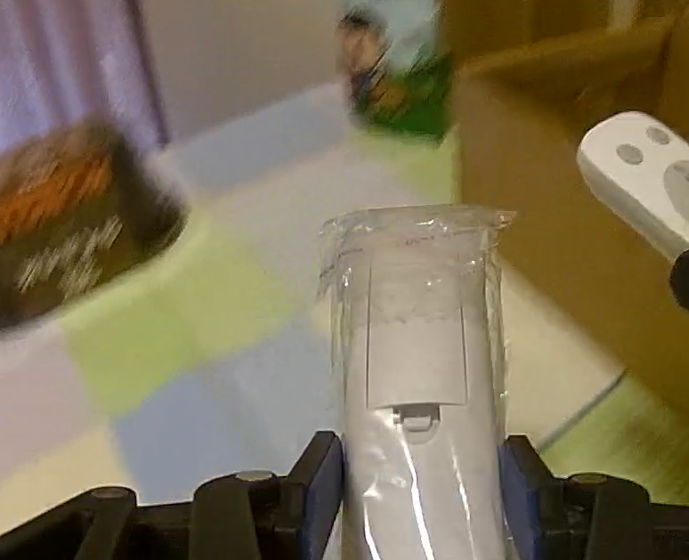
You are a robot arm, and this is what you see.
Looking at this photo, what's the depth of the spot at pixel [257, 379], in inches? About 15.3 in
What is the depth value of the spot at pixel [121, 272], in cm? About 47.3 cm
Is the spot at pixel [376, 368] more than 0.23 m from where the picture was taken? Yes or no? No
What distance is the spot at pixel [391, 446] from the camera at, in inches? About 5.8 in
